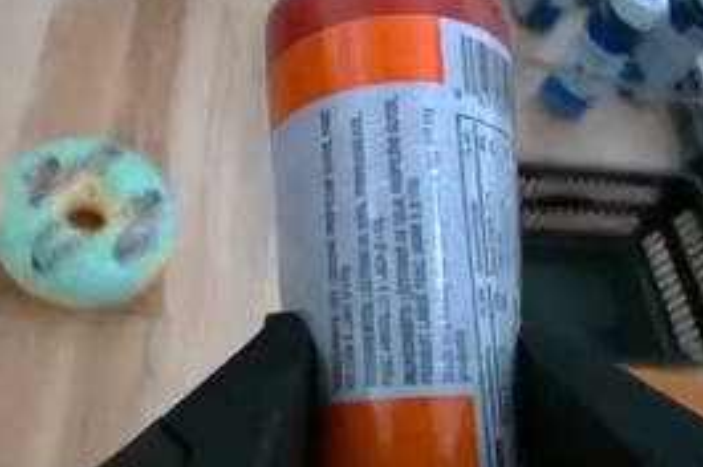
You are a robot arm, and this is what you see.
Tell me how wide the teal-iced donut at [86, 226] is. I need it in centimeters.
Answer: About 7.4 centimeters, judging by the image.
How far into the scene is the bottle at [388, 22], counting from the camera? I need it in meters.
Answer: 0.104 meters from the camera.
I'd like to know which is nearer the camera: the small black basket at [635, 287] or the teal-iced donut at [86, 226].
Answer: The teal-iced donut, by the look of it.
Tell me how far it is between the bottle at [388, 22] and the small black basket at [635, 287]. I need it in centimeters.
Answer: ~42.7 centimeters
